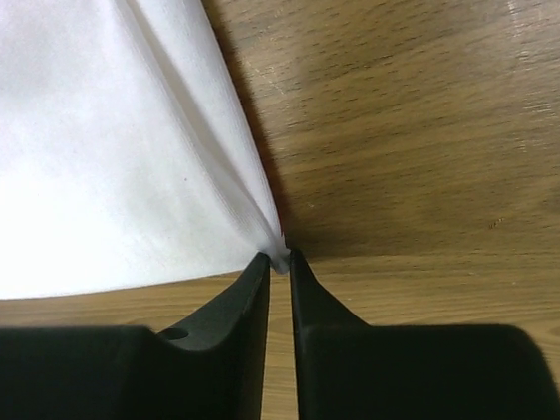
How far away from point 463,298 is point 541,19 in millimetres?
100

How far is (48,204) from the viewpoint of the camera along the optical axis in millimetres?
162

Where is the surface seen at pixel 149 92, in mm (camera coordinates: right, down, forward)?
(-37, -34, 112)

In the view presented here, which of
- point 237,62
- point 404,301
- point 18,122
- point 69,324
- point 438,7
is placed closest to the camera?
point 438,7

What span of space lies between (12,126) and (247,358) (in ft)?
0.383

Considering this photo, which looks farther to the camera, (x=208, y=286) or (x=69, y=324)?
(x=69, y=324)

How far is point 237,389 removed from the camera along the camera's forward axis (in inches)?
2.70

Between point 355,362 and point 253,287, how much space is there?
0.248ft

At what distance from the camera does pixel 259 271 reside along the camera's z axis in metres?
0.120

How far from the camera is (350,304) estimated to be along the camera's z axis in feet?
0.541

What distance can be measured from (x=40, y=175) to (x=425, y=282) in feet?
0.494

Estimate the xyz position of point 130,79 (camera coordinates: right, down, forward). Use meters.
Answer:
(-0.042, -0.037, 0.110)

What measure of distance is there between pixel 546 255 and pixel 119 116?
14.1cm

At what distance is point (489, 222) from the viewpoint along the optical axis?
0.117 metres

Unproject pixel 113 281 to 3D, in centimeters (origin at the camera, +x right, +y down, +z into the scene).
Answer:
(-8.1, 3.5, 19.2)

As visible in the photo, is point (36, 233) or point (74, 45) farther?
point (36, 233)

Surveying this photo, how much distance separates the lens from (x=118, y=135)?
0.127m

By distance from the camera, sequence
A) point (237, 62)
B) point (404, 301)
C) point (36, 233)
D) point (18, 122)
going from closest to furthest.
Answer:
1. point (237, 62)
2. point (18, 122)
3. point (404, 301)
4. point (36, 233)

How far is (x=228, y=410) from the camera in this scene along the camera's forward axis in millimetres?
62

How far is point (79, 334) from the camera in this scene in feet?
0.115

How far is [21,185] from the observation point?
158 mm

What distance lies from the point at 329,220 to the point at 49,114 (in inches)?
3.84
